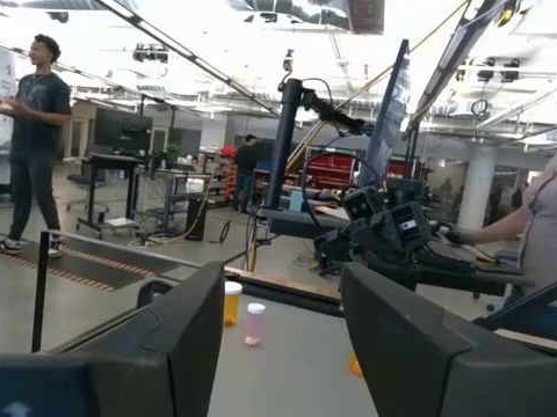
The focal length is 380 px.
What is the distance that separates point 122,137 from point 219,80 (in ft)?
4.68

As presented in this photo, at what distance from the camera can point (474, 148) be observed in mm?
4798

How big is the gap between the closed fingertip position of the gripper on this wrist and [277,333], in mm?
479

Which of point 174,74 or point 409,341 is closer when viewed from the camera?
point 409,341

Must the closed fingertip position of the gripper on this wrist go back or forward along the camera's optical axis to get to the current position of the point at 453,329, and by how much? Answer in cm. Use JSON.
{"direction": "back", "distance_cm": 4.1}

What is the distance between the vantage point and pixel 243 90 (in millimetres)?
4739

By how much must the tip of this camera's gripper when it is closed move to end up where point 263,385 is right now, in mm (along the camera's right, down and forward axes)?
(-19, 184, 321)

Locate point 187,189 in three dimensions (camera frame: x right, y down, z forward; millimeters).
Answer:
(-1016, -211, 4118)

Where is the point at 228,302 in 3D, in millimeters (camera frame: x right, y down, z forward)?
(-79, 146, 574)

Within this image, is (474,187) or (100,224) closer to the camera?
(100,224)

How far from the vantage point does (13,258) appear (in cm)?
274.6

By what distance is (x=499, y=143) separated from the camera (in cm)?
473.7

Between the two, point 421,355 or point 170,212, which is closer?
point 421,355

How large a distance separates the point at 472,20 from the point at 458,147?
2061 millimetres

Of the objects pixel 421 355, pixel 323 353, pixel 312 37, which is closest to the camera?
pixel 421 355

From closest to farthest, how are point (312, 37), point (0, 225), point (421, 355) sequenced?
point (421, 355), point (0, 225), point (312, 37)

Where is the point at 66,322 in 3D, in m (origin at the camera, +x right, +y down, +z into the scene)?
(-1.184, 0.640, 2.001)

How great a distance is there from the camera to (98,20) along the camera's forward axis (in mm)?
4425

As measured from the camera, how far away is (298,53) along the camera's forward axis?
453.6 centimetres

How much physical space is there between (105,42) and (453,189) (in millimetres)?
4726

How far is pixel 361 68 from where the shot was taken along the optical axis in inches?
179.91

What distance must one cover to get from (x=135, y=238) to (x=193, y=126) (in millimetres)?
1903

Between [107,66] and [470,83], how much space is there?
4476mm

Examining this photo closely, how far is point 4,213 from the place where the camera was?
12.523ft

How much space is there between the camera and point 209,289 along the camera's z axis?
84 millimetres

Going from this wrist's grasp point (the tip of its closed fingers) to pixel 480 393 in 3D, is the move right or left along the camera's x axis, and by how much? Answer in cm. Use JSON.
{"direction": "right", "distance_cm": 2.6}

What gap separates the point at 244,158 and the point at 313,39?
5.184 ft
